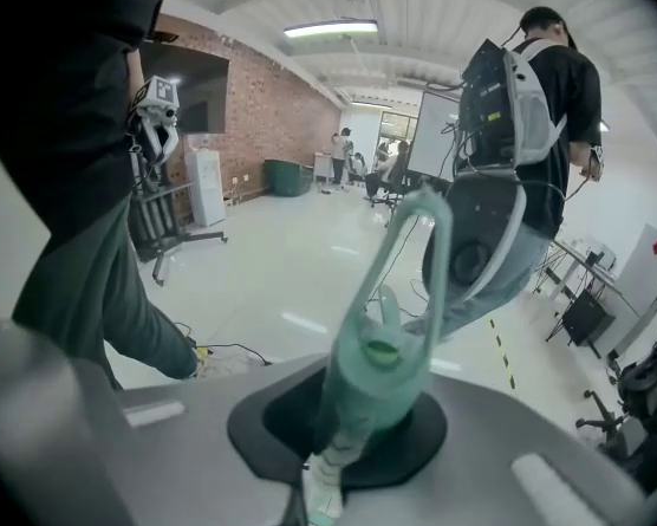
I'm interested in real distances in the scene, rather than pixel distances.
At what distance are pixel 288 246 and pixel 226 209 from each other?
4.877ft

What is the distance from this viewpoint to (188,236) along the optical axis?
4.906ft

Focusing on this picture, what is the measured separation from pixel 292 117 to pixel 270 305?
399.9cm

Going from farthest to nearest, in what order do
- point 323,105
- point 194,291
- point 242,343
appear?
point 323,105 → point 194,291 → point 242,343

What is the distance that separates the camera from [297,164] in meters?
3.002

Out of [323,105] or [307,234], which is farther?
[323,105]

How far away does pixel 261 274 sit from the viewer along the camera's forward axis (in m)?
1.331

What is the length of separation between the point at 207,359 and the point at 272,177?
3.186 metres

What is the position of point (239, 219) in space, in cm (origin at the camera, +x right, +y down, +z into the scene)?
(-115.7, -56.5, 217.4)

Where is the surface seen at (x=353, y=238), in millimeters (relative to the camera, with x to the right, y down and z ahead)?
(290, -287, 2021)

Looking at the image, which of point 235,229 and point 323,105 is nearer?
point 235,229

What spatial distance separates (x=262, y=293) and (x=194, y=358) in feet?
2.044

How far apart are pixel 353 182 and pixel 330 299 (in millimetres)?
5119

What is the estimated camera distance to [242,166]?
2.504 meters

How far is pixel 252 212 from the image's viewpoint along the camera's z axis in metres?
2.438

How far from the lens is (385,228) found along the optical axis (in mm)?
2389

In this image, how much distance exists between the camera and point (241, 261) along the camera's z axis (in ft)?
4.710

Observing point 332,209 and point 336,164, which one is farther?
point 336,164

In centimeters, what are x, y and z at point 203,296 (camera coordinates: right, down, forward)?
(-84.3, 21.7, 107.3)

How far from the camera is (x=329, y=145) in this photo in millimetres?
5285

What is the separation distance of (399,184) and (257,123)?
2648mm

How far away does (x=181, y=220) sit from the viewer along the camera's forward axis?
1842 millimetres

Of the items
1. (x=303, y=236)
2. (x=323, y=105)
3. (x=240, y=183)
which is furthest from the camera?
(x=323, y=105)
